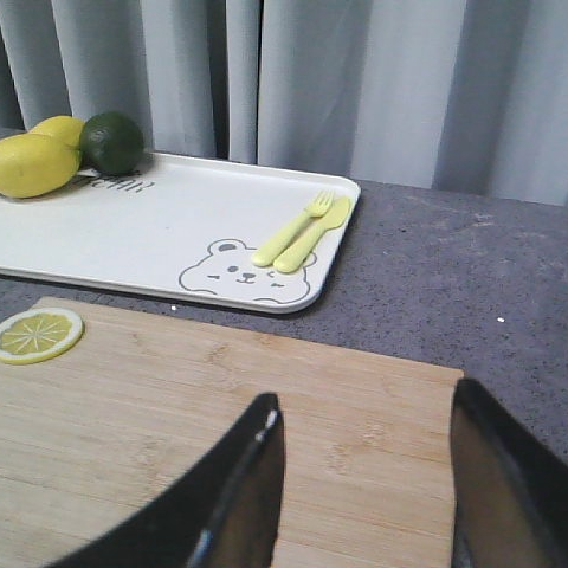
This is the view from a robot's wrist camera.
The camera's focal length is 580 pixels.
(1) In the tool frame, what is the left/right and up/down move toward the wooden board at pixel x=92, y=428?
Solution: 0.163 meters left, then 0.139 meters down.
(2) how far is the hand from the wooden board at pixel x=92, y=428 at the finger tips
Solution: 0.288 meters.
